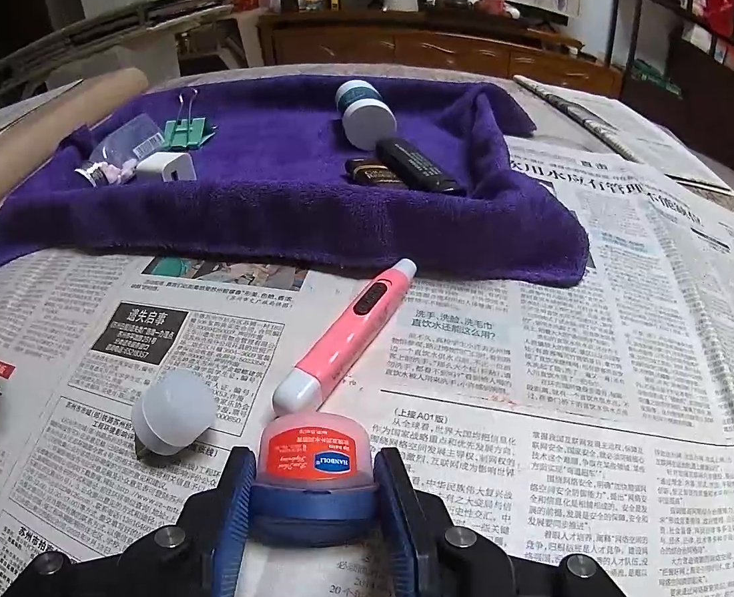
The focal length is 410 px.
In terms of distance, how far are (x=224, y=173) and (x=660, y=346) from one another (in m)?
0.277

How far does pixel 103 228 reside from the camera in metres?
0.198

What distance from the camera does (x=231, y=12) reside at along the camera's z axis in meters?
1.674

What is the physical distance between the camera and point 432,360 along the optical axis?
0.513 feet

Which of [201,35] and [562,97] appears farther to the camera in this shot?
[201,35]

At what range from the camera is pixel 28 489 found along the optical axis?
106 mm

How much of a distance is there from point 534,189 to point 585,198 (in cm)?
11.6

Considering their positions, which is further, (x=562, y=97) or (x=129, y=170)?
(x=562, y=97)

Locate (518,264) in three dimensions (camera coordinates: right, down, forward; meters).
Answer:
(0.073, -0.018, 0.189)

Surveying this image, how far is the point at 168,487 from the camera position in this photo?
115 mm

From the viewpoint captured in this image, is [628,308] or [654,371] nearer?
[654,371]

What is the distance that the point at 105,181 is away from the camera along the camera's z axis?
0.240m

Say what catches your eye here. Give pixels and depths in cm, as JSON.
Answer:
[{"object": "white cap", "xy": [173, 414], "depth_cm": 11.3}, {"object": "small red-lidded jar", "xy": [315, 457], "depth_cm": 10.4}, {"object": "pink pen", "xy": [347, 334], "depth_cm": 14.5}]

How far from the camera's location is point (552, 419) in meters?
0.138

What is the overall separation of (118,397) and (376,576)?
119mm

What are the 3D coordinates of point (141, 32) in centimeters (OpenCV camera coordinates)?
(-67.7, -90.3, 98.3)

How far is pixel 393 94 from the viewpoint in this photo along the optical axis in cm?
32.2

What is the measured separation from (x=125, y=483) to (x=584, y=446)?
0.167 meters
